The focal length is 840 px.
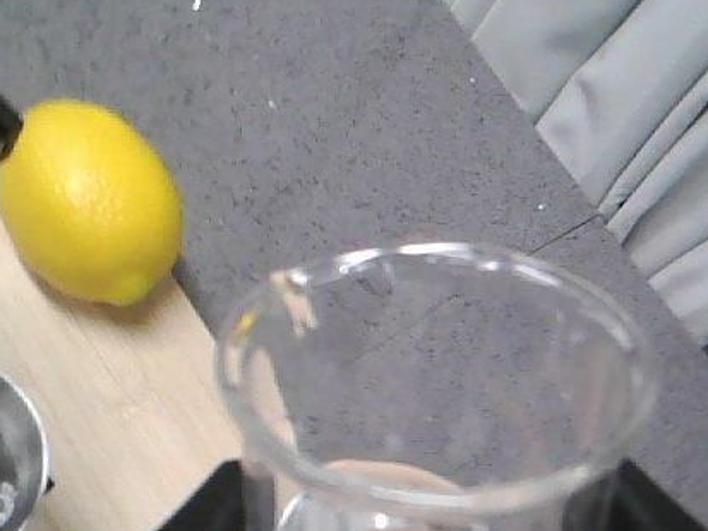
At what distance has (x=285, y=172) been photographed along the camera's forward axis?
480mm

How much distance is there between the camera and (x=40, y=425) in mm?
173

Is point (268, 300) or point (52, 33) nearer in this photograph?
point (268, 300)

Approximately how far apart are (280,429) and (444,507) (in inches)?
1.33

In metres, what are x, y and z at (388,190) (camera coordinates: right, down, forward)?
(0.021, -0.045, 0.507)

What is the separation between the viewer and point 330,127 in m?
0.513

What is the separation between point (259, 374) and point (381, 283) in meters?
0.020

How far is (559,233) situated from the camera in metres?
0.557

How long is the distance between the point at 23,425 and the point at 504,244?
0.394 metres

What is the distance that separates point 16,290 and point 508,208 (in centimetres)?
30.8

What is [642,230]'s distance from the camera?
573mm

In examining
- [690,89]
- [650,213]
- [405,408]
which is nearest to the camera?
[405,408]

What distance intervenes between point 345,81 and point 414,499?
489 millimetres

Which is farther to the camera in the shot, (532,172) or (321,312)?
(532,172)

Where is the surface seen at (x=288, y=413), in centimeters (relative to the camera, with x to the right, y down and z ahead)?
(-0.8, 1.8, 10.0)

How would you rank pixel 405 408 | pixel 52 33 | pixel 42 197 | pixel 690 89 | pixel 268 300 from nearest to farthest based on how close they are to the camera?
pixel 268 300 → pixel 405 408 → pixel 42 197 → pixel 52 33 → pixel 690 89

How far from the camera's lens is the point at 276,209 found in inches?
18.26

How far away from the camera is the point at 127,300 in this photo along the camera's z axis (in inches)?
13.63

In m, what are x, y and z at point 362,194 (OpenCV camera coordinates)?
(0.005, -0.042, 0.498)

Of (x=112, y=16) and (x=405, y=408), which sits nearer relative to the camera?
(x=405, y=408)

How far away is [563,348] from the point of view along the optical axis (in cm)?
11.1

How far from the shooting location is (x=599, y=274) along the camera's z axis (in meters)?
0.554

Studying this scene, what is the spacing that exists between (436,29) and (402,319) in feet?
1.728
